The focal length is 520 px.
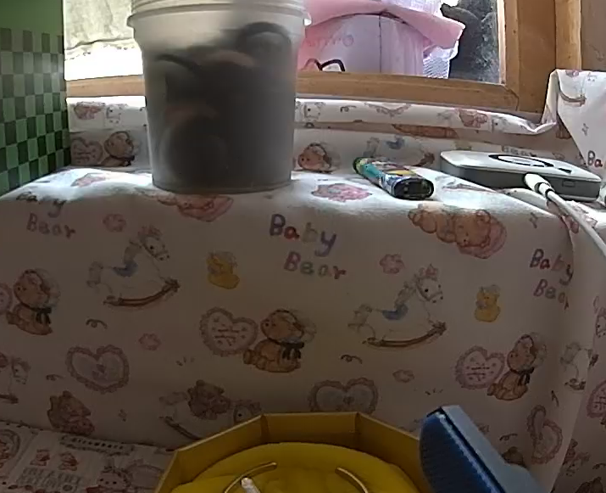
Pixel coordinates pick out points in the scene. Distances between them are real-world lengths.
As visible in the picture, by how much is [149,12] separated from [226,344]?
0.169 metres

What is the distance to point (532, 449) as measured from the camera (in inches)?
10.47

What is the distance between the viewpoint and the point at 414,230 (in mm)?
236

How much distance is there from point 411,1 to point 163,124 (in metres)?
0.270

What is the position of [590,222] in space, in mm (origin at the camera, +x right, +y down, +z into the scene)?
(148, -12, 237)

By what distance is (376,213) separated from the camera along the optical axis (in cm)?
23.8

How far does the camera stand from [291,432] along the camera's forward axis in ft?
0.808

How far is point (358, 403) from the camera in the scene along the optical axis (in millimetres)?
267

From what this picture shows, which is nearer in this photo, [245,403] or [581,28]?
[245,403]

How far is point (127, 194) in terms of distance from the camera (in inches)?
9.37

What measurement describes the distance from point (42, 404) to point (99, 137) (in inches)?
7.19

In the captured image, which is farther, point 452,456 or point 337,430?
point 337,430

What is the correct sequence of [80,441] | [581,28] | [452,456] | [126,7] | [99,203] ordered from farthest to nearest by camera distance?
[581,28]
[126,7]
[80,441]
[99,203]
[452,456]

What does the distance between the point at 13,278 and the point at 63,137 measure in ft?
0.397

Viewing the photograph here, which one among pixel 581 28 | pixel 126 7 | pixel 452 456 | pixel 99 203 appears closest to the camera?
pixel 452 456

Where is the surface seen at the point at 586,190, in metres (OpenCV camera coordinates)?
(0.168, -0.032, 0.271)

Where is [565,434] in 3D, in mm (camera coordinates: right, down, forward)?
(146, 97, 242)

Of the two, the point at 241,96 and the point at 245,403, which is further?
the point at 245,403

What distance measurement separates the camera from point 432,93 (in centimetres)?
37.9

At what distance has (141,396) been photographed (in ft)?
0.864

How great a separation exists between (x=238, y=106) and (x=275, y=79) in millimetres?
24

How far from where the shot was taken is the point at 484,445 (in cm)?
9.0

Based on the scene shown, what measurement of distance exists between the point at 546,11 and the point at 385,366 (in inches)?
12.34
